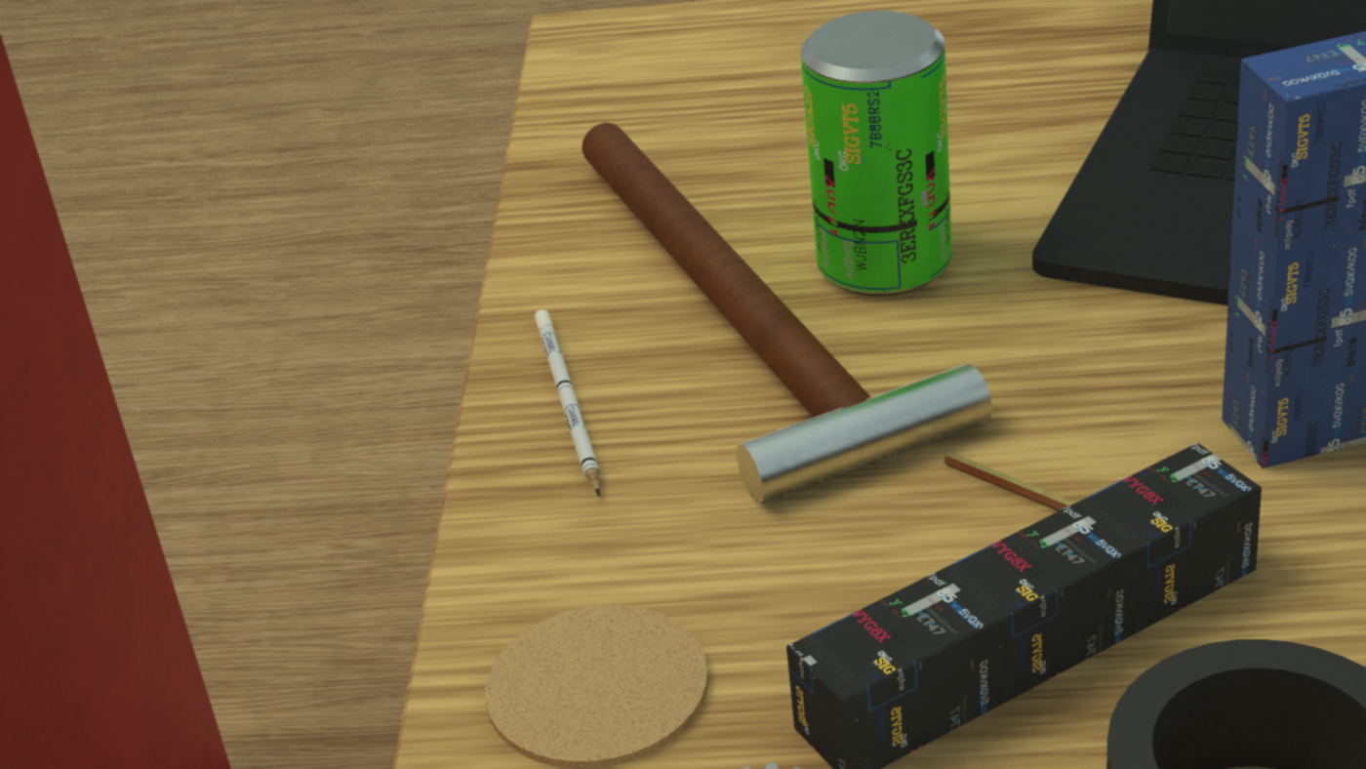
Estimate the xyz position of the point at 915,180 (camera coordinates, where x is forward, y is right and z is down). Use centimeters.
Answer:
(100.3, 10.8, -9.4)

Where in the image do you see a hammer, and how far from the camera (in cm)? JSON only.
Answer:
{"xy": [786, 346], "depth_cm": 97.4}

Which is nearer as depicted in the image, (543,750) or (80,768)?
(543,750)

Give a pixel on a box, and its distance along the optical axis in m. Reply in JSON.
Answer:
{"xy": [1023, 610], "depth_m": 0.790}

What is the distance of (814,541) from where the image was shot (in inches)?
35.41

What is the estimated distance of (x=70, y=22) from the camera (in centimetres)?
294.5

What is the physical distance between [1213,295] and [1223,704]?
11.69 inches

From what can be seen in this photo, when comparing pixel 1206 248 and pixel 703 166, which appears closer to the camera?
pixel 1206 248

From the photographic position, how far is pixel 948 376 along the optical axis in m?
0.939

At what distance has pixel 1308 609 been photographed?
83.7cm

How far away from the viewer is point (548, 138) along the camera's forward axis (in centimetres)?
120.3

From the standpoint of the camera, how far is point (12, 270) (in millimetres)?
1355

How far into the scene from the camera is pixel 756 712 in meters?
0.821

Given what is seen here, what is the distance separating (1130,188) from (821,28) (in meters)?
0.184

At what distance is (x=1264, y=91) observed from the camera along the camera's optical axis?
32.40 inches

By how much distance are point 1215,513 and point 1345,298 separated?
112 millimetres

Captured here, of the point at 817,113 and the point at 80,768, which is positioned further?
the point at 80,768

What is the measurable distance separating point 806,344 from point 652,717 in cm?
22.0

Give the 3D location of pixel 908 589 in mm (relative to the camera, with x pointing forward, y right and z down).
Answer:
(804, 84, 76)
